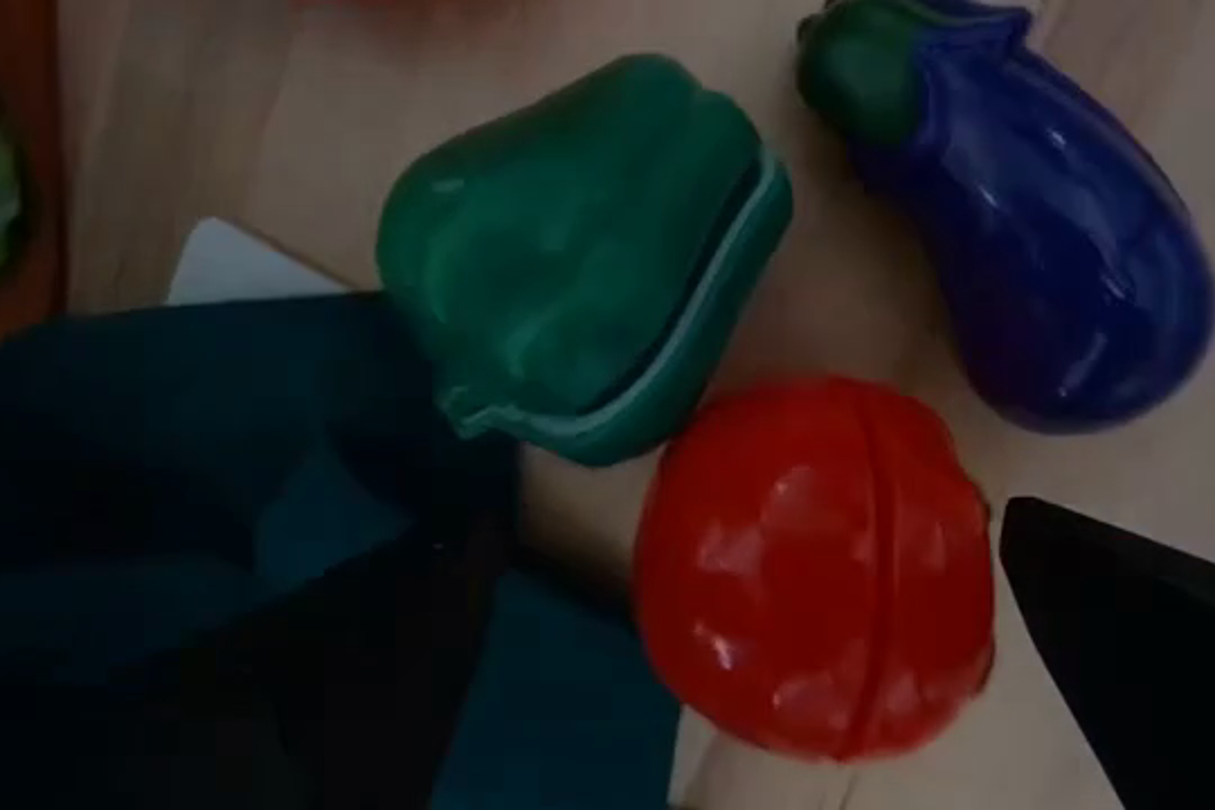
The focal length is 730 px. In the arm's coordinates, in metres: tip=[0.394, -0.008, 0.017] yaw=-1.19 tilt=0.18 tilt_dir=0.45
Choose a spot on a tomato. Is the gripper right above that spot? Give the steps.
Tomato: at (820, 561)
Where the gripper would land: (756, 538)
Error right in the image ≈ 0.005 m
Error up in the image ≈ 0.005 m, after correcting for the viewing angle (in raw pixels, the point is below the landing spot)
Image right, in the arm's axes = (cos(yaw), sin(yaw)) = (cos(-1.19), sin(-1.19)) = (0.372, -0.928)
Image up, in the arm's axes = (-sin(yaw), cos(yaw)) = (0.928, 0.372)
Move = error right × image right + error up × image up = 0.005 × (0.372, -0.928) + 0.005 × (0.928, 0.372) = (0.007, -0.003) m
New position = tip + move = (0.394, -0.008) + (0.007, -0.003) = (0.401, -0.011) m
Distance to move = √(0.007² + (-0.003)²) = 0.008 m
Lined up (within 0.02 m)? 0.008 < 0.02, so yes
